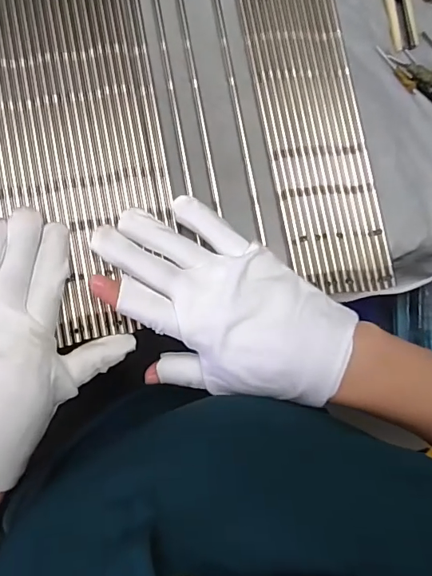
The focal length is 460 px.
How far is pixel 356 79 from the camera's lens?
34.9 centimetres

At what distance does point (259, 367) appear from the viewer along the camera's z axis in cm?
28.3

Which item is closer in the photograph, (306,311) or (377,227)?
(306,311)

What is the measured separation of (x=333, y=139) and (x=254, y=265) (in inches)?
4.97

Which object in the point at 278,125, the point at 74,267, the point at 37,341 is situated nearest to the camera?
the point at 37,341

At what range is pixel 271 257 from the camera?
303 mm

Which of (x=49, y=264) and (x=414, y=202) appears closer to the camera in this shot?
(x=49, y=264)

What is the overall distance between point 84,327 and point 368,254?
21.3 cm

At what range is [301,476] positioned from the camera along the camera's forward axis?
0.234 m

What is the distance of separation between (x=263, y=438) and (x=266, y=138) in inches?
8.20

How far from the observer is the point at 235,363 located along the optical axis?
0.939 ft

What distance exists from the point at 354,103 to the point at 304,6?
0.273 feet

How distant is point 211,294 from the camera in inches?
11.43

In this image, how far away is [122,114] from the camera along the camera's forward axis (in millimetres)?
317

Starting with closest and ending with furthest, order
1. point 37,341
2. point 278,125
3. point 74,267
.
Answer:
point 37,341 → point 74,267 → point 278,125

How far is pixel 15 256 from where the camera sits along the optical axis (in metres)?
0.287

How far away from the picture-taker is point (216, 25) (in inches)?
13.07

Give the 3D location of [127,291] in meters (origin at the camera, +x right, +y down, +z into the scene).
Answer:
(-0.057, 0.002, 0.292)

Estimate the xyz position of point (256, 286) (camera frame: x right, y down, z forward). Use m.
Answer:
(0.025, -0.002, 0.295)

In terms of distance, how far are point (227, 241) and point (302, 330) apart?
2.88 inches

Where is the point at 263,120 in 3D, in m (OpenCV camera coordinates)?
(0.035, -0.125, 0.337)

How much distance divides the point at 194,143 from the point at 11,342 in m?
0.183

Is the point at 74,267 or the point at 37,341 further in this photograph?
the point at 74,267
